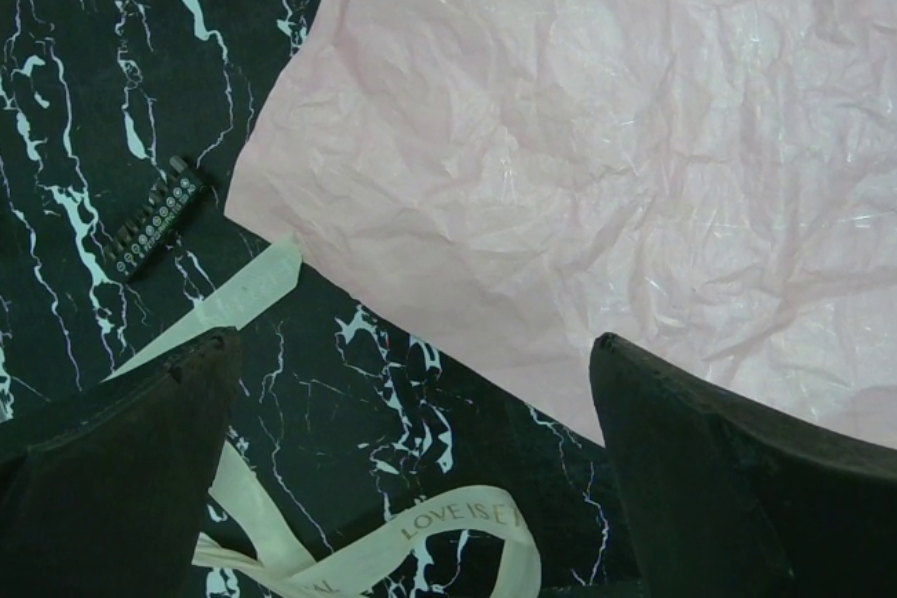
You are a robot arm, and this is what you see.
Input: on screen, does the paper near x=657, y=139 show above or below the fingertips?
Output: In the image, the paper near x=657, y=139 is above the fingertips.
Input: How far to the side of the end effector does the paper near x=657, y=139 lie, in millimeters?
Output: The side offset from the fingertips to the paper near x=657, y=139 works out to 106 millimeters right.
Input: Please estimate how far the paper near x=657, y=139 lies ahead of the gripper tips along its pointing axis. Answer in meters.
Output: Ignoring sideways offset, the paper near x=657, y=139 is ahead of the fingertips along the gripper's pointing direction by 0.129 meters.
